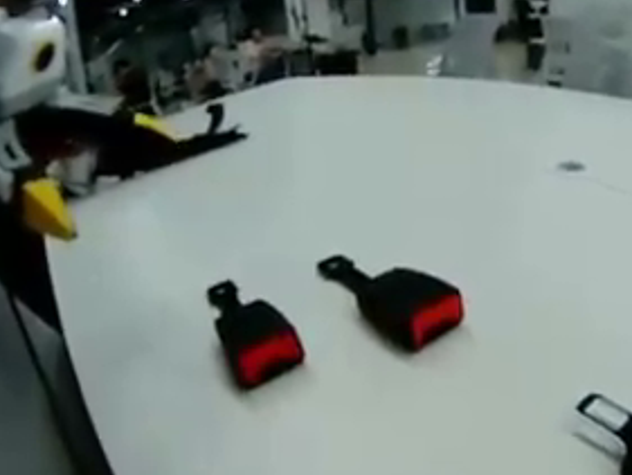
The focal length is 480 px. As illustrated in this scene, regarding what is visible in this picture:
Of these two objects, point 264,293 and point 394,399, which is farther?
point 264,293

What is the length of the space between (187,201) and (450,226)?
0.41m

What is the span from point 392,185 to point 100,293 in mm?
376

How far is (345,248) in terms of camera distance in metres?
0.46

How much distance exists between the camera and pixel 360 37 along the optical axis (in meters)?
6.32

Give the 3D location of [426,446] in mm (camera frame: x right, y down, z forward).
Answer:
(56, 113, 233)

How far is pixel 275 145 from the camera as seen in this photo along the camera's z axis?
90.6 cm

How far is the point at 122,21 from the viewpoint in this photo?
18.467 feet

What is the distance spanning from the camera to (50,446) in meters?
0.27

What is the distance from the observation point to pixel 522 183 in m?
0.54

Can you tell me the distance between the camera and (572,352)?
0.877ft

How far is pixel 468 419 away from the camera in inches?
9.52

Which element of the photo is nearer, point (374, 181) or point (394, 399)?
point (394, 399)

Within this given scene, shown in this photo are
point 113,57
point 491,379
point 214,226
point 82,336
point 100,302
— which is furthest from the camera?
point 113,57

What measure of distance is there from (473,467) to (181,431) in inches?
7.33

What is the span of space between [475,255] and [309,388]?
0.20 meters

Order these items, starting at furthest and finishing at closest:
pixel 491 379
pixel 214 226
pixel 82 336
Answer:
pixel 214 226 → pixel 82 336 → pixel 491 379

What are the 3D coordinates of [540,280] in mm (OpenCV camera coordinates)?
(179, 32, 348)

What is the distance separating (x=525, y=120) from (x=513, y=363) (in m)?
0.68

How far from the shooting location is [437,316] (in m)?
0.30

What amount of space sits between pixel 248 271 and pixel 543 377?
0.964ft

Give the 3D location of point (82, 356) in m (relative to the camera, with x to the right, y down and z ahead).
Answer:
(-0.223, 0.098, 0.393)

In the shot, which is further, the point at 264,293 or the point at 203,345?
the point at 264,293
